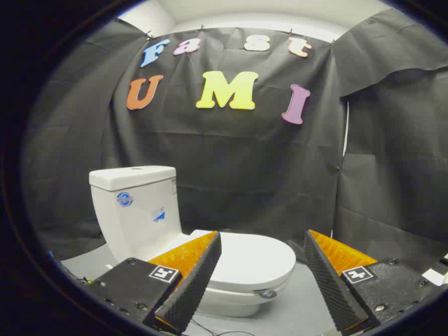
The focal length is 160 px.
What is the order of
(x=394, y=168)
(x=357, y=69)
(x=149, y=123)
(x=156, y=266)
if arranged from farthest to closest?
(x=149, y=123) > (x=357, y=69) > (x=394, y=168) > (x=156, y=266)

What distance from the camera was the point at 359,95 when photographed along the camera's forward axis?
61.5cm

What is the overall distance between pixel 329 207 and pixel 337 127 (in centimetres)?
59.9

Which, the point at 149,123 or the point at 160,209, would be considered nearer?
the point at 160,209

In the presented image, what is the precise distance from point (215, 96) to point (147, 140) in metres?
0.580

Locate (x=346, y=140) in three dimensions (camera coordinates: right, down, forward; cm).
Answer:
(72.5, -20.8, 76.5)

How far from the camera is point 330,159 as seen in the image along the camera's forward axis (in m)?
0.854

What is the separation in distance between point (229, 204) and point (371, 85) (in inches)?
50.90

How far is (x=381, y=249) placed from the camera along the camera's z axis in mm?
385

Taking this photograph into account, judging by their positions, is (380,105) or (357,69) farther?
(357,69)

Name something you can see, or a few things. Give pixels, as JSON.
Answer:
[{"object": "closed toilet lid", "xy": [252, 261]}]

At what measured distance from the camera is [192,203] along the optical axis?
1.172m

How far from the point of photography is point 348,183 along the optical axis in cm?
72.8

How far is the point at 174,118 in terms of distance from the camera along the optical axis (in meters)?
1.042

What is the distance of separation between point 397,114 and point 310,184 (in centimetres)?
75.9

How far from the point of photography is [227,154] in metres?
1.065

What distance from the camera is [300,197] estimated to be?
1.015 meters

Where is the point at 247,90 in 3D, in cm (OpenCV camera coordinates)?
(12.4, -58.4, 94.7)
